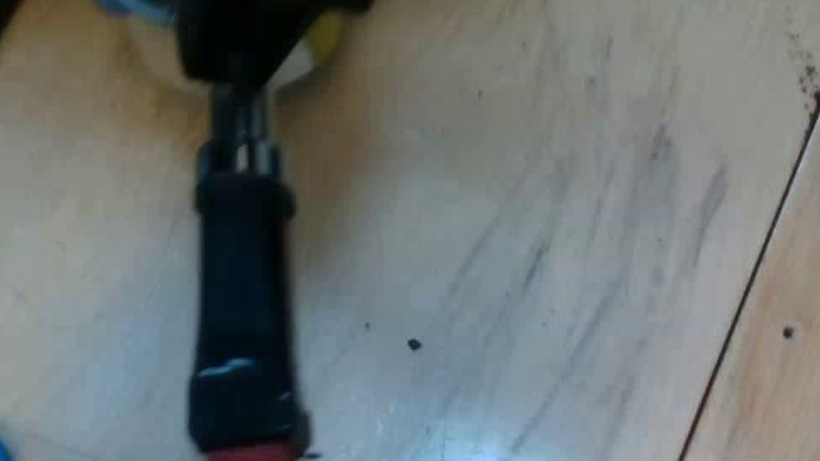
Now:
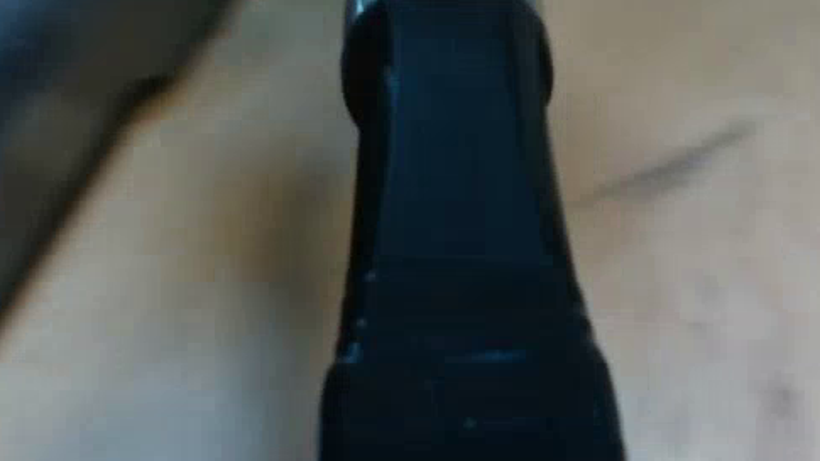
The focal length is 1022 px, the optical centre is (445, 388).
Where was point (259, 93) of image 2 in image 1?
out of view
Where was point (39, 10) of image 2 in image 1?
out of view
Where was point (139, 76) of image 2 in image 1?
out of view
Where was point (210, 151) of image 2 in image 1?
out of view
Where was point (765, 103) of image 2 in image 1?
out of view
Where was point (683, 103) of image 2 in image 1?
out of view
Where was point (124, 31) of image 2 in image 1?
out of view
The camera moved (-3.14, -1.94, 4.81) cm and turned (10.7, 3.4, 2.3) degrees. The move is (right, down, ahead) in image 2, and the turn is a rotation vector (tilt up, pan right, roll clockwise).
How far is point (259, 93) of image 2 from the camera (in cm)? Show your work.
Same point in image 1: out of view, so can't triangulate
Depth ≈ 32.7 cm
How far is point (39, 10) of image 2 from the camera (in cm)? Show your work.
Same point in image 1: out of view, so can't triangulate
Depth ≈ 27.6 cm
